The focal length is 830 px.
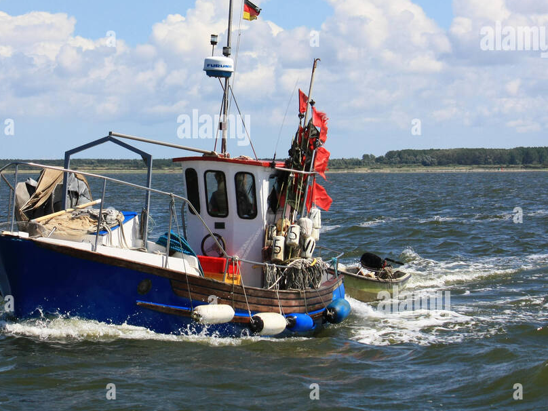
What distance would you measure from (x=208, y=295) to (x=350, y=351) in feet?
9.95

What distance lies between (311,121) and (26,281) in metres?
7.34

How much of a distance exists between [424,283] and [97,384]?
1407cm

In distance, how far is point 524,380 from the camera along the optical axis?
13.8 m

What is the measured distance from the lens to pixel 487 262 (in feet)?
93.5

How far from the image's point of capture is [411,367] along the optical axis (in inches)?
584

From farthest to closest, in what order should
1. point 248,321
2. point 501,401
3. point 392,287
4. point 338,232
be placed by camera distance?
point 338,232 > point 392,287 > point 248,321 > point 501,401

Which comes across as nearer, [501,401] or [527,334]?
[501,401]

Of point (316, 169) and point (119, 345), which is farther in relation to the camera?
point (316, 169)

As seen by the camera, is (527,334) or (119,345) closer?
(119,345)

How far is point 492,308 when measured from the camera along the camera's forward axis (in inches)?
803

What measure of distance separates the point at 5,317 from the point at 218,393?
4.97 m

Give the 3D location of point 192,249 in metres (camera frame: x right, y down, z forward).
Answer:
(-1.63, 0.89, 16.59)

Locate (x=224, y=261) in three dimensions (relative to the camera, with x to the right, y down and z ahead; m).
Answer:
(-0.97, 1.08, 16.10)

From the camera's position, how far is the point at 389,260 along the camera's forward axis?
24.7m

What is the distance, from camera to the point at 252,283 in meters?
17.3

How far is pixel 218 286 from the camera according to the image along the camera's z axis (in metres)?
15.4

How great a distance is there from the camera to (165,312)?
49.0 feet

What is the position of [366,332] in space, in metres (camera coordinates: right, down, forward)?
(1.97, 2.71, 18.17)

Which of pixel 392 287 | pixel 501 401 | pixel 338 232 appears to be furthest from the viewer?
pixel 338 232

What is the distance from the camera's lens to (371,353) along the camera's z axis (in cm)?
1605

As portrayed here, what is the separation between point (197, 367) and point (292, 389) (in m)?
1.71

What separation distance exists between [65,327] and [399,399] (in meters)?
5.91
